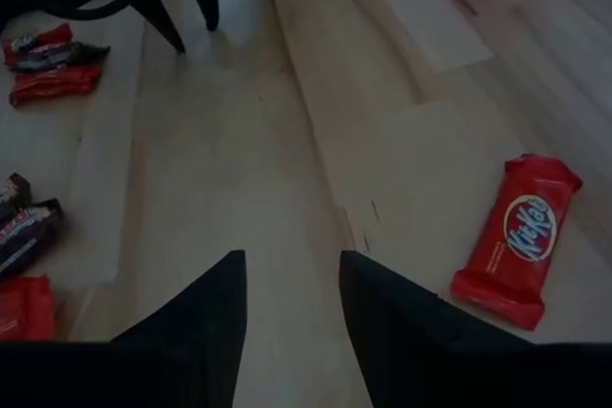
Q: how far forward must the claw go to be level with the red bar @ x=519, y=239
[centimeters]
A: Roughly 6.5 cm.
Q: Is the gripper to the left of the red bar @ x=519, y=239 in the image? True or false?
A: True
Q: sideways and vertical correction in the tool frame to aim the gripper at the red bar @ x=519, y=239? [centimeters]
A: Right: 11.1 cm, then down: 2.3 cm.
